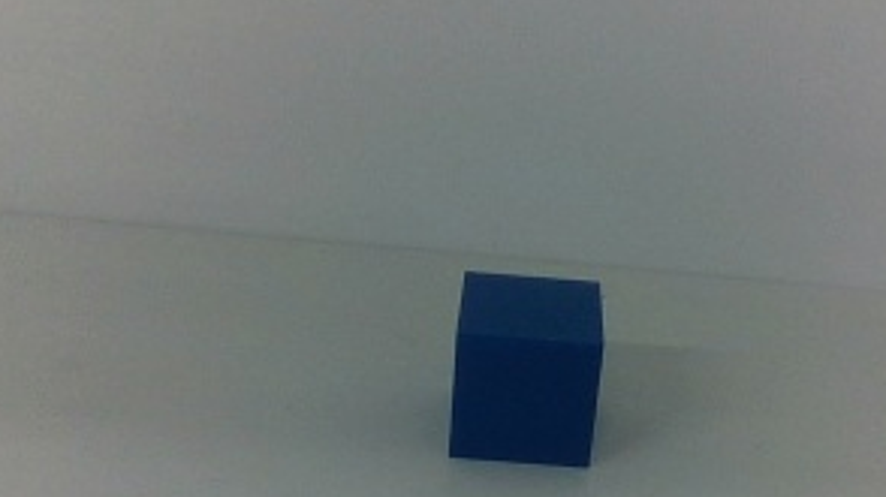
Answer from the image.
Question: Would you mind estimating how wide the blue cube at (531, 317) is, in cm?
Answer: 5.0 centimeters

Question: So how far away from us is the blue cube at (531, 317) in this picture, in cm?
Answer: 47.5 centimeters

